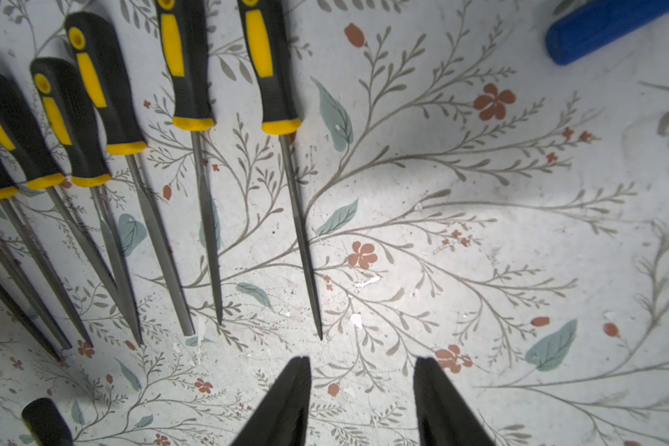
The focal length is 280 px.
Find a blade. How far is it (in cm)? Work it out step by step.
Pixel: (150, 210)
Edge pixels: (131, 154), (189, 335)
Apparent size = √((189 - 131)² + (335 - 154)²) = 190 px
Real size ≈ 11.5 cm
Depth = focal length · real size / apparent size = 280 · 11.5 / 190 = 16.9 cm
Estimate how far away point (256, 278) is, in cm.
16.8
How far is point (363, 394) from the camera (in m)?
0.179
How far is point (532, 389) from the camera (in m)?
0.154
